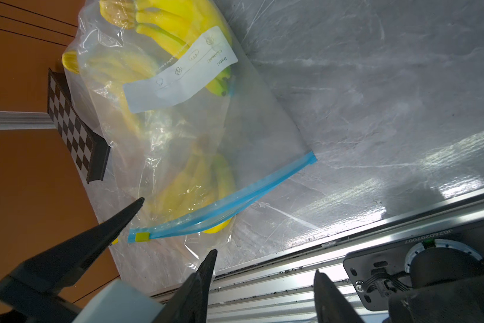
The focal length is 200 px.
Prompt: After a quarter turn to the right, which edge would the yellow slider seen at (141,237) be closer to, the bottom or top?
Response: top

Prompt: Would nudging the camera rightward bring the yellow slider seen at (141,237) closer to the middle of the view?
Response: no

